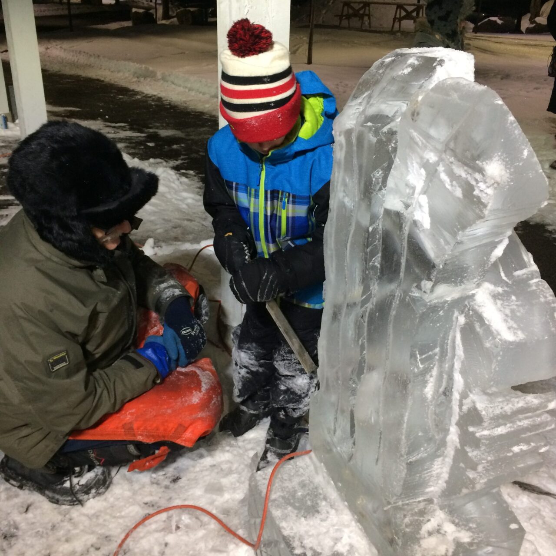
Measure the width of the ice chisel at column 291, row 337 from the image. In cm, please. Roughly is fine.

Around 3 centimeters.

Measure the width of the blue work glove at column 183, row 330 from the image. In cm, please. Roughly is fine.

Around 10 centimeters.

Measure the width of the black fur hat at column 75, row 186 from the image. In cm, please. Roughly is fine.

Around 24 centimeters.

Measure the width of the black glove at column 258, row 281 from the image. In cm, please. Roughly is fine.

Around 10 centimeters.

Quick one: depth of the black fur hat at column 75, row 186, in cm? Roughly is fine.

Around 176 centimeters.

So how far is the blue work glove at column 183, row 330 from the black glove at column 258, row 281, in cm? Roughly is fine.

Around 30 centimeters.

